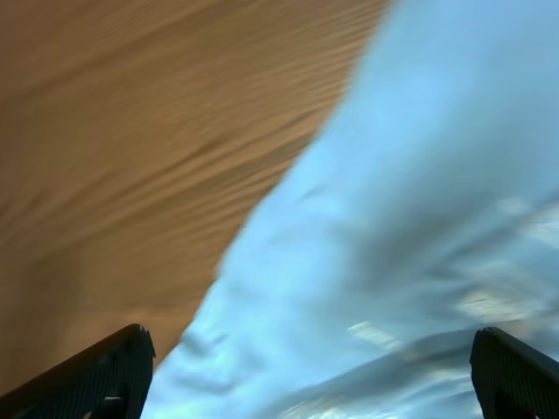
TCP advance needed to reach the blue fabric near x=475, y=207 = 14.0 cm
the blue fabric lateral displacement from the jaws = right 10.1 cm
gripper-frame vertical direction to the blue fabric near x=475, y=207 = down
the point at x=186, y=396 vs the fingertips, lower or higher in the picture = lower
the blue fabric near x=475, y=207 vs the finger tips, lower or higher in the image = higher
